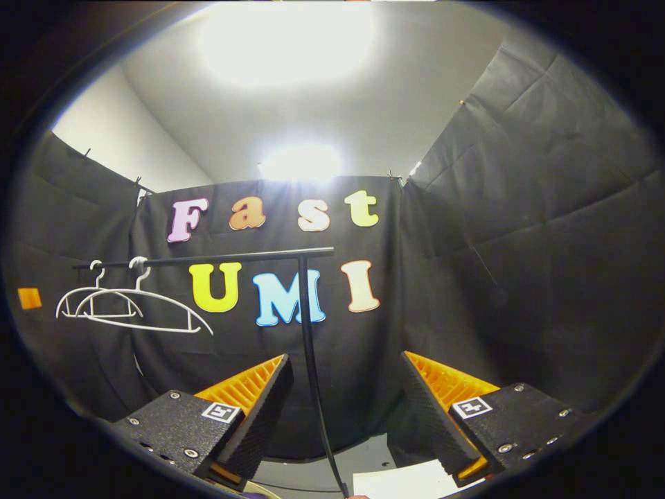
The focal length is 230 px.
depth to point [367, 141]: 268 centimeters.
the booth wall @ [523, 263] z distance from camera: 42 centimeters.
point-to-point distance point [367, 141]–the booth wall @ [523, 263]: 284 centimeters.
